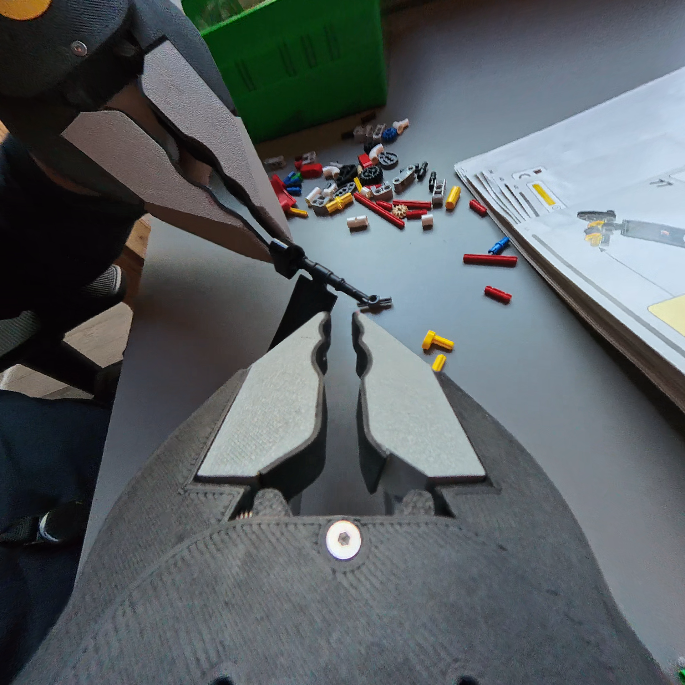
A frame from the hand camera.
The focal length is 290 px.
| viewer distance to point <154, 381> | 0.226 metres. |
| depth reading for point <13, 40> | 0.115 metres. |
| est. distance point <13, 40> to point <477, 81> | 0.337 metres. |
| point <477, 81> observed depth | 0.279 metres. |
